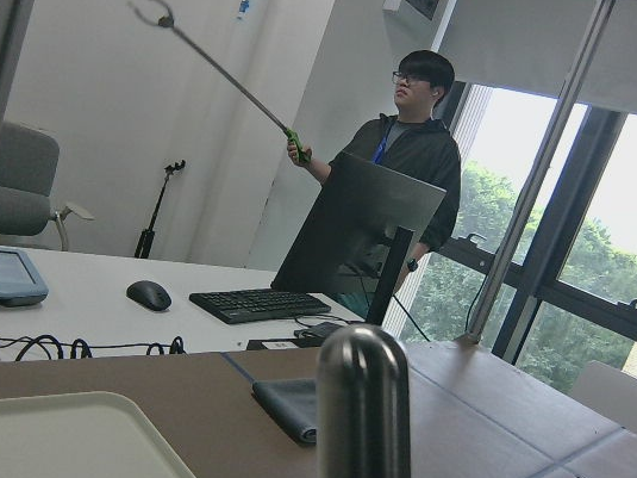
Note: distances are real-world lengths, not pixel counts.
**Question:** Please estimate how far the point at x=29, y=221 lies from the point at x=54, y=444.
**Answer:** 197.9 centimeters

**Question:** Tell me the distance between the camera and the point at x=635, y=477.
**Answer:** 93.0 centimeters, roughly.

**Question:** What's the camera's distance to the point at x=551, y=401?
**Answer:** 118.9 centimeters or so.

**Question:** Could you estimate how far the point at x=222, y=347 is from the camera?
**Answer:** Looks like 112.9 centimeters.

